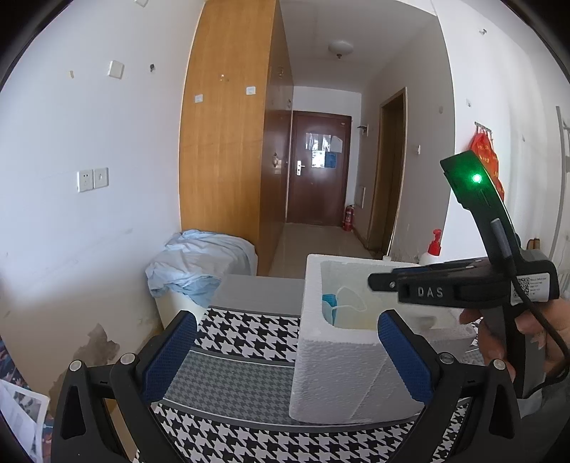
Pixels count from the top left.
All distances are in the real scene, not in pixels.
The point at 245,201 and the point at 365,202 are 2.2m apart.
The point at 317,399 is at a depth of 0.2m.
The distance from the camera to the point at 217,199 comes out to 1.4m.
